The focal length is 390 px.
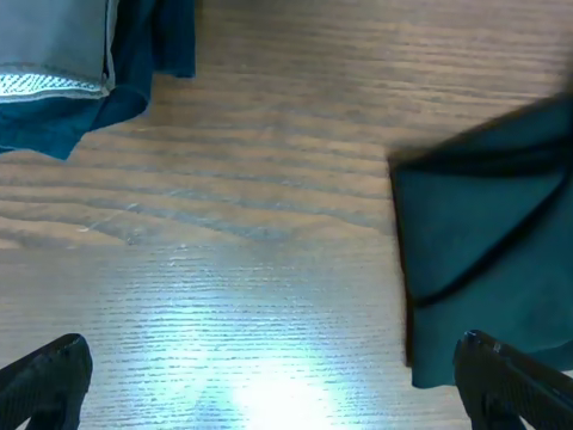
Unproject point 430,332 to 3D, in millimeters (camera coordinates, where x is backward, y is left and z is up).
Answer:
(-264, -97, -80)

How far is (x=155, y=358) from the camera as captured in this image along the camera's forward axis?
0.792 feet

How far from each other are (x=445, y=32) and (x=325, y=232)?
0.15 metres

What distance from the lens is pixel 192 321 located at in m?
0.24

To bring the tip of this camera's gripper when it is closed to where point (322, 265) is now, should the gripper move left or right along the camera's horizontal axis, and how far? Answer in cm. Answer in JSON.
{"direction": "right", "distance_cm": 2.7}

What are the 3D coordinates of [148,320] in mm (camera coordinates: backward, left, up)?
(-239, 86, -66)

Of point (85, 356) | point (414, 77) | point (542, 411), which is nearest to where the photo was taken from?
point (542, 411)

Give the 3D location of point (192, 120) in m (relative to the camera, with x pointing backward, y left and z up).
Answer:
(-0.233, 0.057, 0.058)

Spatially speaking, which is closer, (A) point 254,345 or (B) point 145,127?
(B) point 145,127

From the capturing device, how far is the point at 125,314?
23.7 cm

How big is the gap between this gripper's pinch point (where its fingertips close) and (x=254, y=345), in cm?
16.4

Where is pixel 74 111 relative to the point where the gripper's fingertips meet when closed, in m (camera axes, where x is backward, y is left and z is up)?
(-0.077, 0.092, 0.081)

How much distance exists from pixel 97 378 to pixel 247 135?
0.584 ft

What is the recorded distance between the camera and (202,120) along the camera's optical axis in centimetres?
23.4

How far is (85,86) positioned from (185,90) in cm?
8.8

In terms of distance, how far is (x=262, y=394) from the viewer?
253mm

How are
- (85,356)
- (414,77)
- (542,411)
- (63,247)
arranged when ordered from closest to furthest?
(542,411)
(85,356)
(63,247)
(414,77)

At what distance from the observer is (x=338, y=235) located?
25.2 centimetres

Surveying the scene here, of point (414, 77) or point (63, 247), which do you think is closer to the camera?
point (63, 247)

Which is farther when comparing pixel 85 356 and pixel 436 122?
pixel 436 122

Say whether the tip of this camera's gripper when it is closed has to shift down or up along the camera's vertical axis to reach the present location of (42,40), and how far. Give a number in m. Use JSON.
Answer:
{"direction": "up", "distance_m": 0.092}

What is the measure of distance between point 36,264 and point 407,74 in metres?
0.26

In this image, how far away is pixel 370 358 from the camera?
262mm

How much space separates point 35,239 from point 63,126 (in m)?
0.09

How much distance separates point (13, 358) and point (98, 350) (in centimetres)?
5.0

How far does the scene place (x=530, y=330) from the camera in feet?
0.91

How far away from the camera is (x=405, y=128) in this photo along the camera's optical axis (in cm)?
25.3
